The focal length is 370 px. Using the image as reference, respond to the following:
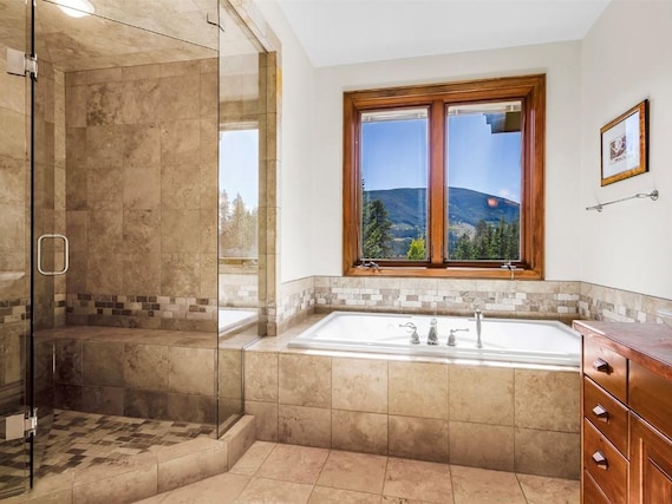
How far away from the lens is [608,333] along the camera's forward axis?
1193 millimetres

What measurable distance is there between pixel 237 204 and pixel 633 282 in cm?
232

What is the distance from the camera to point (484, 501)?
1628 millimetres

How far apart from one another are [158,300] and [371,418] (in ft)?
5.64

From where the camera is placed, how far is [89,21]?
7.15 feet

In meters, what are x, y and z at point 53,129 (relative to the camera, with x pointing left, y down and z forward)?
(1.89, -0.82, 2.52)

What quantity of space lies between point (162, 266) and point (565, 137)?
3.15m

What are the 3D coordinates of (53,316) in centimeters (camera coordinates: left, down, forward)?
(174, 40, 232)

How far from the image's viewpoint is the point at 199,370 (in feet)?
7.33

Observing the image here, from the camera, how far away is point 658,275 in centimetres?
185

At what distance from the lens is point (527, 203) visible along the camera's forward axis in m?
2.96

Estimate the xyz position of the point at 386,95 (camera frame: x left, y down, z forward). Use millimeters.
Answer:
(-428, -1321, 3141)

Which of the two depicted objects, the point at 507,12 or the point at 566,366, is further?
the point at 507,12

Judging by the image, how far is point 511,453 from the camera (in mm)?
1843

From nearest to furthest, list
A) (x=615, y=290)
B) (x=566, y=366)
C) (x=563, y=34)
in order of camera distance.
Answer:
(x=566, y=366), (x=615, y=290), (x=563, y=34)

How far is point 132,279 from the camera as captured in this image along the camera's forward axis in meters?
2.74

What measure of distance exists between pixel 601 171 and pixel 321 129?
2105 mm

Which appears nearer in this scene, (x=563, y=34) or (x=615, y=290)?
(x=615, y=290)

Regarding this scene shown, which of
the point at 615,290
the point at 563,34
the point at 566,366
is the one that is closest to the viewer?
the point at 566,366

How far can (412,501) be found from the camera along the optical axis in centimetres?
163

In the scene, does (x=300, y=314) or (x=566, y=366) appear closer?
(x=566, y=366)

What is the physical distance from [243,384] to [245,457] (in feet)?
1.23

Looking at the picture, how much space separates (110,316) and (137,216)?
75 centimetres
